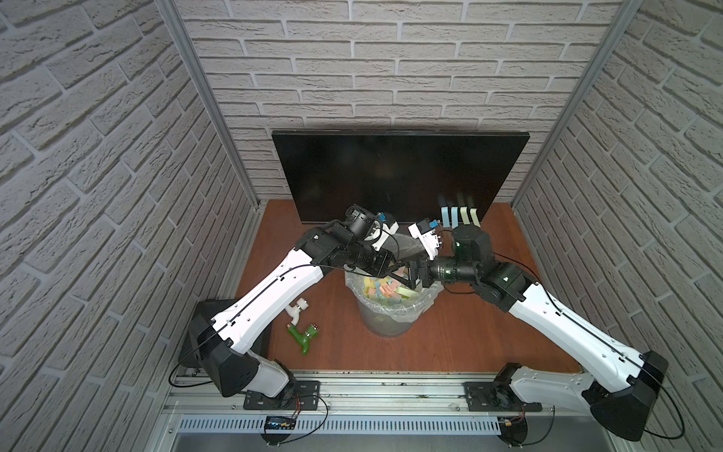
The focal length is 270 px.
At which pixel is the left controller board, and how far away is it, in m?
(271, 422), 0.734 m
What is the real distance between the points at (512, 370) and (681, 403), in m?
0.342
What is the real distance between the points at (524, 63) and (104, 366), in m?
1.309
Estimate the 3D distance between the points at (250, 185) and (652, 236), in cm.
131.8
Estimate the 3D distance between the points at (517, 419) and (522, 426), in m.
0.017
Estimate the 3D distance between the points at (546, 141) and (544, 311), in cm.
80.1
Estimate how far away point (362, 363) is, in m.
0.814
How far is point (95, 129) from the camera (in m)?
0.529
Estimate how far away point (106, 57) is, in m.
0.547
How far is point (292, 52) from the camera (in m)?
0.798
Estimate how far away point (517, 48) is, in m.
0.792
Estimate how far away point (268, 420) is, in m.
0.729
